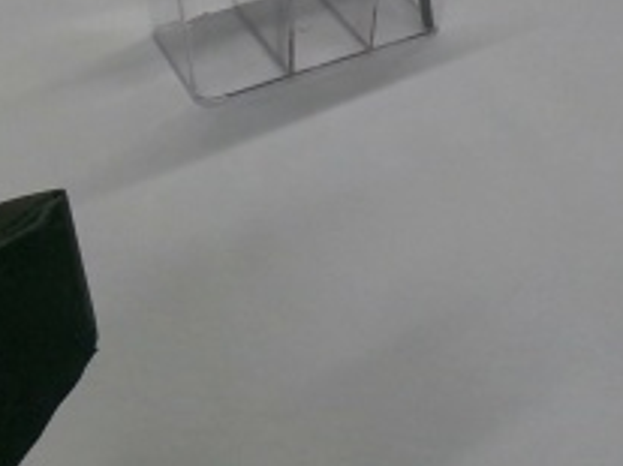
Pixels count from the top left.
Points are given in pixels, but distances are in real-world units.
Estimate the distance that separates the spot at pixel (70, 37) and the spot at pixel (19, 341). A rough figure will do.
11 inches
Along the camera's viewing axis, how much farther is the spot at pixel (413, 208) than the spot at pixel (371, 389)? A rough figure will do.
2 inches
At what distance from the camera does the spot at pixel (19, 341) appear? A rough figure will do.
3 inches
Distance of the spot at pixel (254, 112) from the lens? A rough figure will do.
11 inches
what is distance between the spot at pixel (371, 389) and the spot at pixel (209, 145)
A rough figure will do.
5 inches
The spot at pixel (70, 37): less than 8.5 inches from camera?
No
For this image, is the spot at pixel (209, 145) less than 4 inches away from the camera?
No
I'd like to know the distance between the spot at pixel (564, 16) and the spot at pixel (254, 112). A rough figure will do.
7 inches
